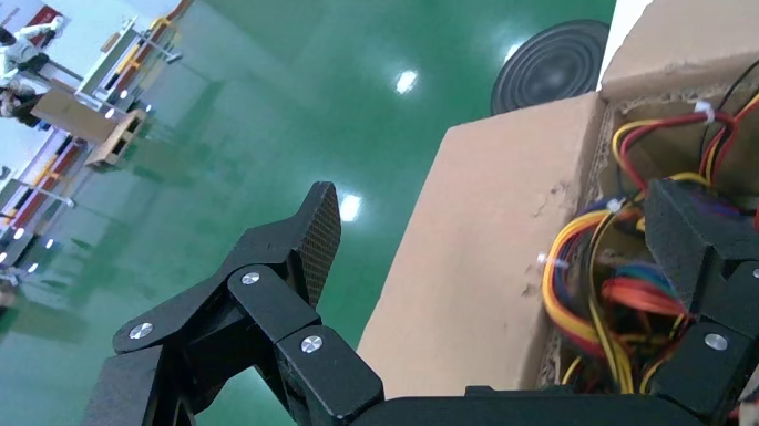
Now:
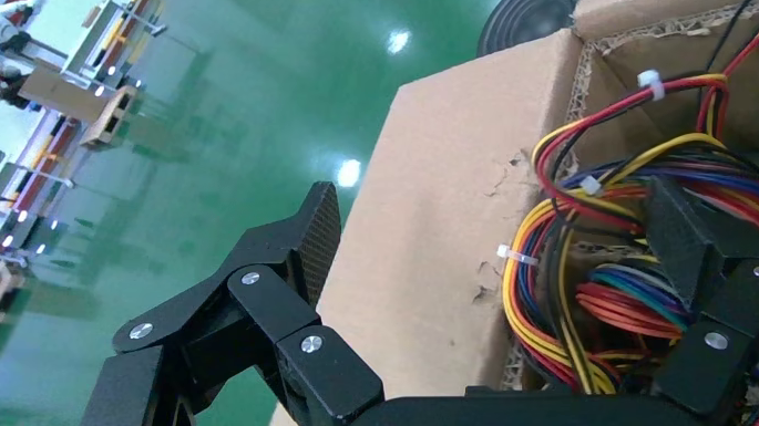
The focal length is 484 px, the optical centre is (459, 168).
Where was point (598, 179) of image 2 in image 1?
[620, 202]
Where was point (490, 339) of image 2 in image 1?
[535, 325]
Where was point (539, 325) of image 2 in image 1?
[574, 315]
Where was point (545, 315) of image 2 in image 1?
[579, 308]
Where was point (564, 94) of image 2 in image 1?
[592, 142]
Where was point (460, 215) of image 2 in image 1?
[507, 232]
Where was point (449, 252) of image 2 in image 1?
[498, 260]
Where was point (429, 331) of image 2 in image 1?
[482, 320]
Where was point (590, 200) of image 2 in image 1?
[613, 217]
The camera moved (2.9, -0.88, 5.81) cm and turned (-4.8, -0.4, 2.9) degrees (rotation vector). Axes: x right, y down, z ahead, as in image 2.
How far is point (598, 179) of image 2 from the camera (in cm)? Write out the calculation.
In image 1: (620, 202)
Lens distortion: small
Corrected for the turn = (620, 202) rotated by (4.8, 0.4, -2.9) degrees = (624, 153)
Disparity in x = 624 − 598 = 26 px
Pixels from centre = 624 − 459 = 165 px
Depth = (focal length × move right − pixels from centre × move ahead) ÷ disparity = (484 × 2.9 − 165 × 5.81) ÷ 26 = (1403.6 − 958.65) ÷ 26 = 444.95 ÷ 26 = 17.1 cm
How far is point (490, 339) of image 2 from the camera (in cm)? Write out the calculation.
In image 1: (535, 325)
Lens distortion: small
Corrected for the turn = (535, 325) rotated by (4.8, 0.4, -2.9) degrees = (543, 277)
Disparity in y = 277 − 339 = -62 px
Pixels from centre = 277 − 168 = 109 px
Depth = (focal length × move down − pixels from centre × move ahead) ÷ disparity = (484 × (-0.88) − 109 × 5.81) ÷ (-62) = (-425.92 − 633.29) ÷ (-62) = -1059.21 ÷ (-62) = 17.1 cm
